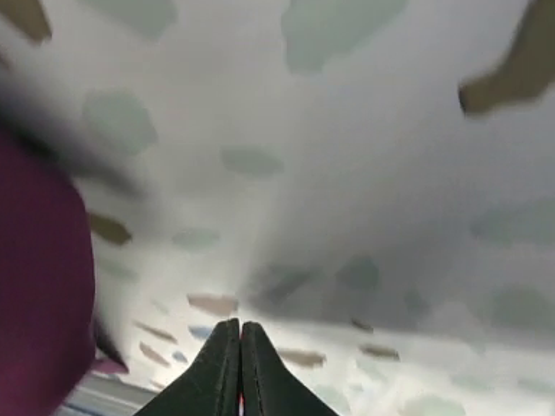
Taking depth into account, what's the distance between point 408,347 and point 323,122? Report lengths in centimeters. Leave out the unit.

7.0

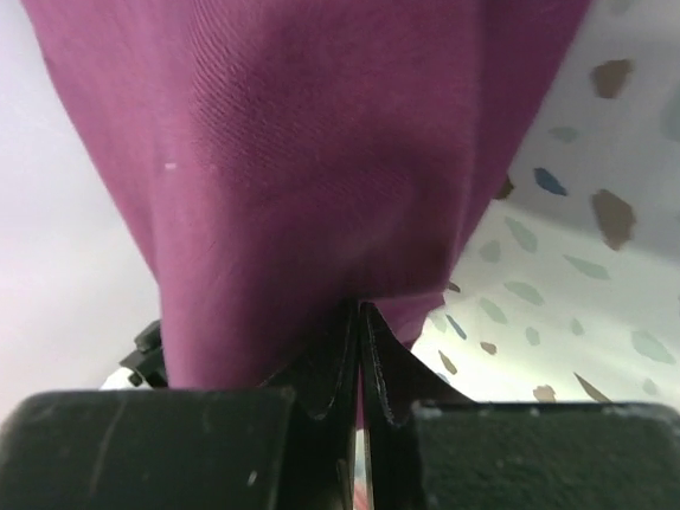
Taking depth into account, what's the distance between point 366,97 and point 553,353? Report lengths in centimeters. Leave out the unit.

13.9

